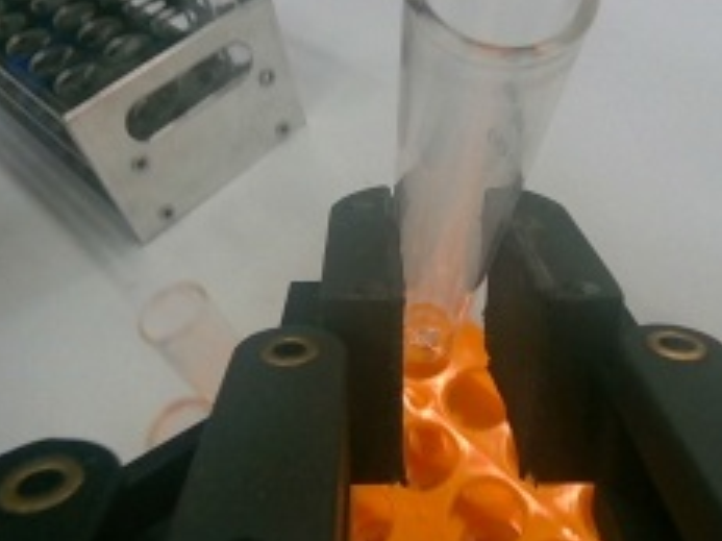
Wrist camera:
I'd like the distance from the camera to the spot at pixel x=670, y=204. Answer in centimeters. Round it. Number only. 27
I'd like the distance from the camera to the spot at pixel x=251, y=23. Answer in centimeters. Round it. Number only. 29
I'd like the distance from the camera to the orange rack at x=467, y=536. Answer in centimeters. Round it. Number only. 16
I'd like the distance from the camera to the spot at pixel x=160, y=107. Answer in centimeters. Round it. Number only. 29
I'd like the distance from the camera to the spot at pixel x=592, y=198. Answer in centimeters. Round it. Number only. 28
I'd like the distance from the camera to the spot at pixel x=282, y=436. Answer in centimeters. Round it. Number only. 6
